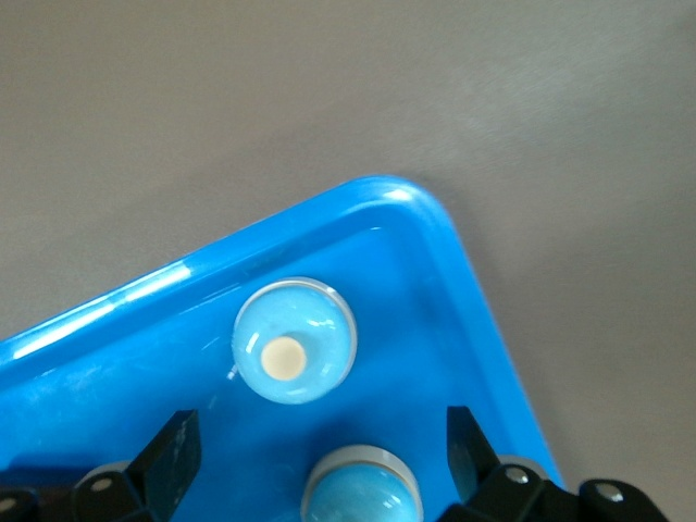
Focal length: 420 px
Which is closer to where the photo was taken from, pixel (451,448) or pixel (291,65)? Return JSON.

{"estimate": "pixel (451,448)"}

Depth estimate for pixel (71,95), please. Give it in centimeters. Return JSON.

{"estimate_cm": 22.6}

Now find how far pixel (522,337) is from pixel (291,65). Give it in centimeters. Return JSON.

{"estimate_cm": 18.9}

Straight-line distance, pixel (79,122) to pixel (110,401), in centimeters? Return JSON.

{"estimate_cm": 15.5}

